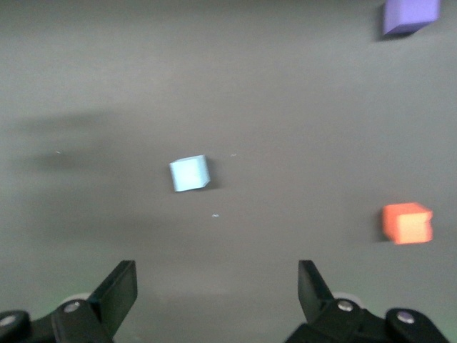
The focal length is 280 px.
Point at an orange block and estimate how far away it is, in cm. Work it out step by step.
Position in the image: (407, 223)
Opposite edges: (406, 203), (408, 244)
Size in pixels = √((408 − 406)² + (244 − 203)²) = 41 px
Actual size ≈ 8.6 cm
Depth = focal length × actual size ÷ size in pixels = 280 × 8.6 ÷ 41 = 58.7 cm
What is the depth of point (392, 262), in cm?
63.4
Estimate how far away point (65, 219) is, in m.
0.70
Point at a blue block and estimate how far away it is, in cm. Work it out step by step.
Position in the image: (190, 173)
Opposite edges: (186, 157), (193, 189)
Size in pixels = √((193 − 186)² + (189 − 157)²) = 33 px
Actual size ≈ 6.9 cm
Depth = focal length × actual size ÷ size in pixels = 280 × 6.9 ÷ 33 = 58.5 cm
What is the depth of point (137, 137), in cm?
63.7
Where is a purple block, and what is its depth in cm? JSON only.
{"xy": [409, 14], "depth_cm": 48.3}
